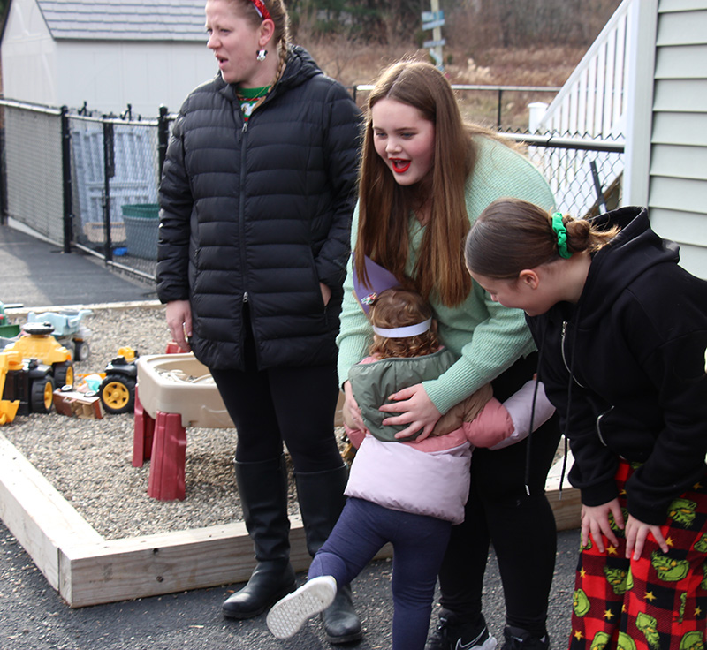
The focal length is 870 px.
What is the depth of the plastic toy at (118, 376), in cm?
471.5
